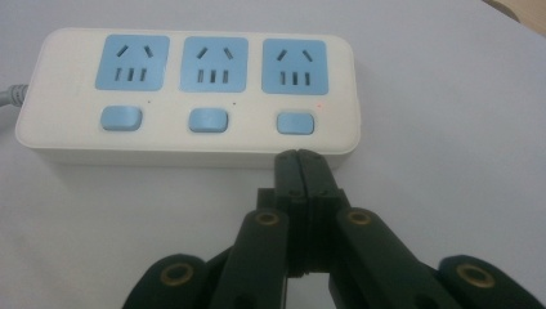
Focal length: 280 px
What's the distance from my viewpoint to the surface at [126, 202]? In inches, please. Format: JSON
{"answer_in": 6.0}
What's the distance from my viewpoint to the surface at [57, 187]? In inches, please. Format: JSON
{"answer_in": 6.0}
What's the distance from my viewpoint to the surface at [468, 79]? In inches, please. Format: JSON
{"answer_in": 7.3}
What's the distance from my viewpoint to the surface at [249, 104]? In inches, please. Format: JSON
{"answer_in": 5.5}
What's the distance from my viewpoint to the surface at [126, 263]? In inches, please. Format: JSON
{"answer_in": 5.6}
